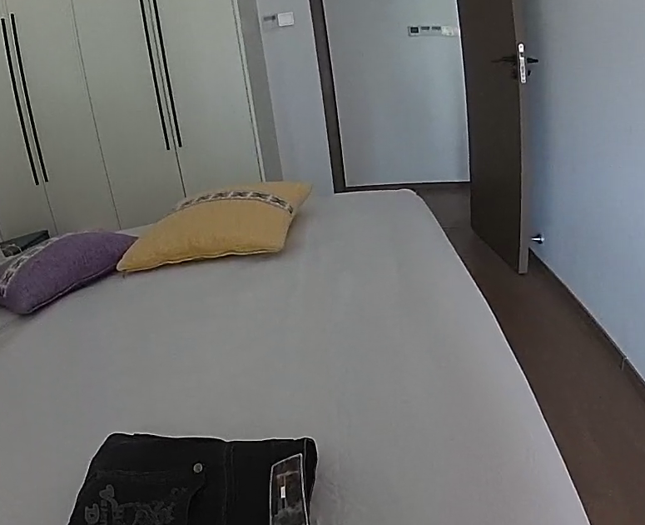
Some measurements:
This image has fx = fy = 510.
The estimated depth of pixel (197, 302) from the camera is 98.0cm.
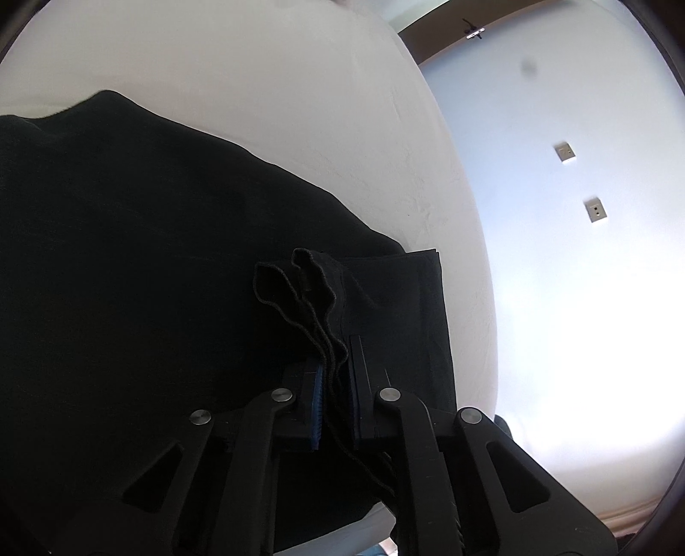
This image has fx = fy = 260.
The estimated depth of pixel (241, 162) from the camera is 15.0cm.
